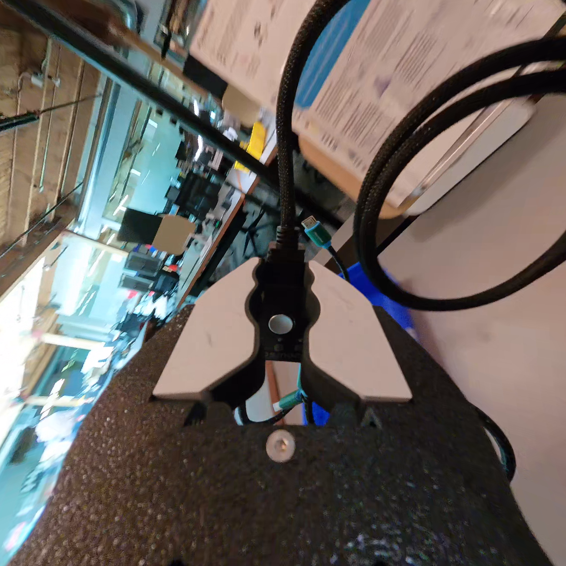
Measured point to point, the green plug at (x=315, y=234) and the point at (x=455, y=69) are 0.4 metres apart.
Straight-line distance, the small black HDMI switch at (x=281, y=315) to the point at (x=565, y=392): 0.4 metres.
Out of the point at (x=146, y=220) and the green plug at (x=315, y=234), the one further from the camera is the point at (x=146, y=220).
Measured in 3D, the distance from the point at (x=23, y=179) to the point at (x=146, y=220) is 5.1 metres.
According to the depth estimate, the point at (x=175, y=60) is 4.8 metres from the camera.
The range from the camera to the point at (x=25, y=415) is 4.3 metres.
